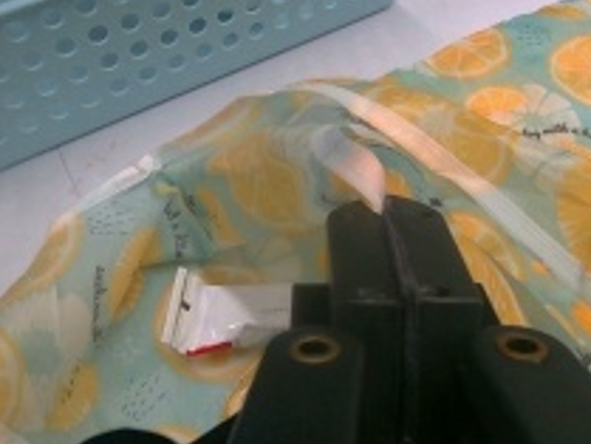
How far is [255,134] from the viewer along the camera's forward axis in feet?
0.650

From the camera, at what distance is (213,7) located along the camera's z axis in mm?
289

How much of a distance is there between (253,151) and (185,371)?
0.295ft

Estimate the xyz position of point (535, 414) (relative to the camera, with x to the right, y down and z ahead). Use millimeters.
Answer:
(24, 19, 61)

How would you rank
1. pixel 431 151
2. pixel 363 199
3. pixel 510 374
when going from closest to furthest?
pixel 510 374 → pixel 363 199 → pixel 431 151

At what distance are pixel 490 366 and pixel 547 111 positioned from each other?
24.8 cm

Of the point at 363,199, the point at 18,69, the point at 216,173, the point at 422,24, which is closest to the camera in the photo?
the point at 363,199

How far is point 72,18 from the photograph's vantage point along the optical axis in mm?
259

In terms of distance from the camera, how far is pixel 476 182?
6.63 inches

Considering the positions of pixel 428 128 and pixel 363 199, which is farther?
pixel 428 128

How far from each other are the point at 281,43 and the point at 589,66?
0.159m

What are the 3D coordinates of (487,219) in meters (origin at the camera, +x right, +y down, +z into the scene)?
(0.053, -0.001, 0.167)

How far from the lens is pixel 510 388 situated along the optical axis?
6.5cm

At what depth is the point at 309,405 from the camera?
0.208 feet

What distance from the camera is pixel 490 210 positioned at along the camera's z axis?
0.167 m

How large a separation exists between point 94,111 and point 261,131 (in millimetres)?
138

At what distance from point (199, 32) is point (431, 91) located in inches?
4.58

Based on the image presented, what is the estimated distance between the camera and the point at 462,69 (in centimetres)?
30.7

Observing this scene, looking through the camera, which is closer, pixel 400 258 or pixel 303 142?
pixel 400 258

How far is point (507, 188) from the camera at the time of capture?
0.167m

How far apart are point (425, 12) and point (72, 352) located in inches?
10.21

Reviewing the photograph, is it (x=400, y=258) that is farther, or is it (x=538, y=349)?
(x=400, y=258)

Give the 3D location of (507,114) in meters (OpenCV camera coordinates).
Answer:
(0.103, -0.052, 0.291)
